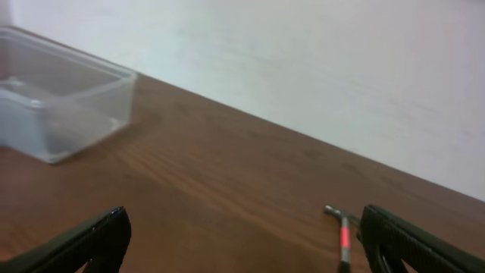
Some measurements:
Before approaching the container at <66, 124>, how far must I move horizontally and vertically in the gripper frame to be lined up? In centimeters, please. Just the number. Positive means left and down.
[23.0, 4.9]
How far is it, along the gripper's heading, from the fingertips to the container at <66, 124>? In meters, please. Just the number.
0.224
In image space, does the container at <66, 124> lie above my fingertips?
yes
